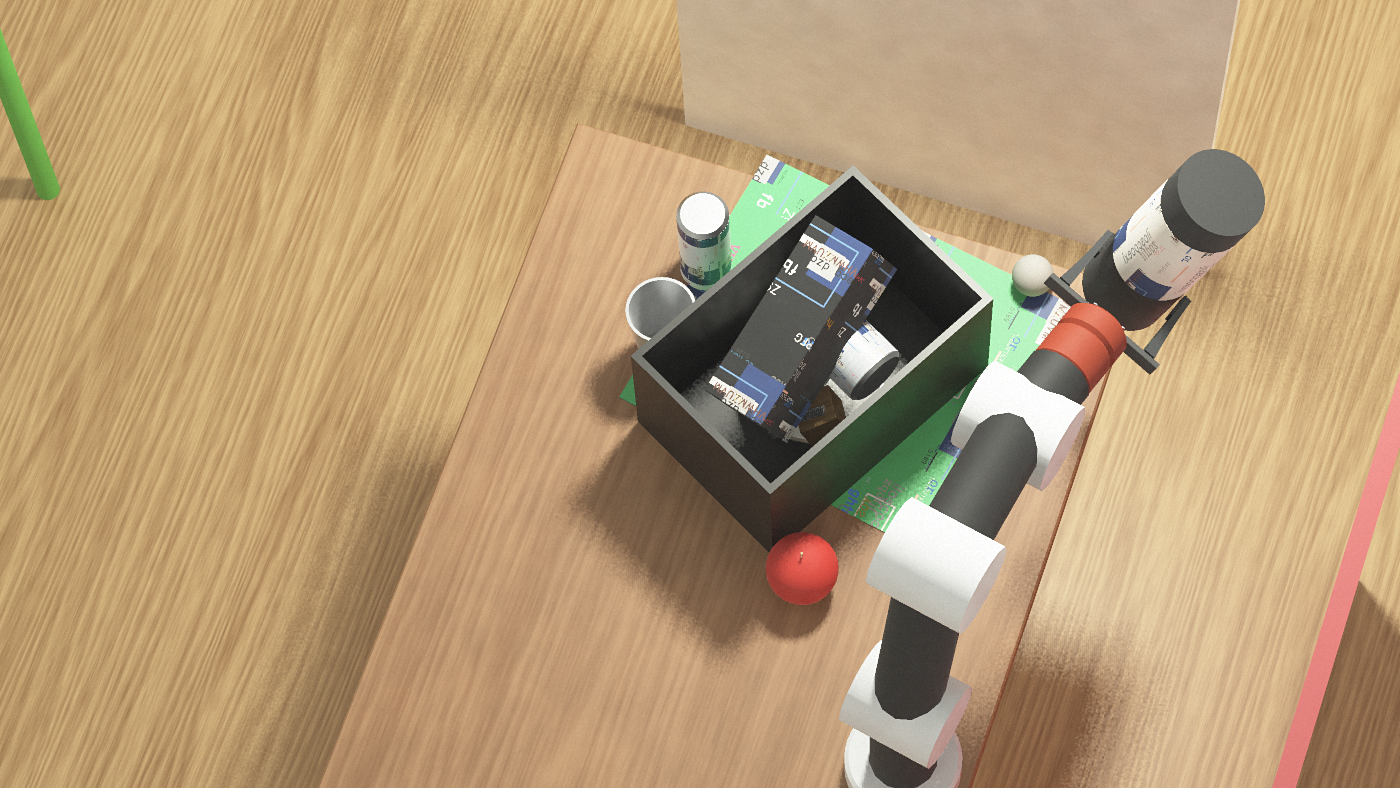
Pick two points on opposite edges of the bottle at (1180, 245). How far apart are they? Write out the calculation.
Physical size ~ 8.6 cm
Opposite edges: (1141, 206), (1206, 271)
Size in the image = sqrt((1206 - 1141)**2 + (271 - 206)**2) = 92 px
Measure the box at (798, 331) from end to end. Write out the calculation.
Physical size ~ 20.2 cm
Opposite edges: (745, 416), (857, 240)
Size in the image = sqrt((857 - 745)**2 + (416 - 240)**2) = 209 px
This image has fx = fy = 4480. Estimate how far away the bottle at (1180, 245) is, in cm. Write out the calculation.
Distance from the camera = focal length * physical size / size in the image = 4480 * 8.6 / 92 = 418.8 cm
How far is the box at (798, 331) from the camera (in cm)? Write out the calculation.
Distance from the camera = focal length * physical size / size in the image = 4480 * 20.2 / 209 = 433.0 cm
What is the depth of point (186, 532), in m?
5.190
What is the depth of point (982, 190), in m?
5.261
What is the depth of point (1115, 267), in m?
4.270
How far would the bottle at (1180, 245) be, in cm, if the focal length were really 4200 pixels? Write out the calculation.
Distance from the camera = focal length * physical size / size in the image = 4200 * 8.6 / 92 = 392.6 cm
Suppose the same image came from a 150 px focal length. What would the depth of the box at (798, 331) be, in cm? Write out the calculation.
Distance from the camera = focal length * physical size / size in the image = 150 * 20.2 / 209 = 14.5 cm
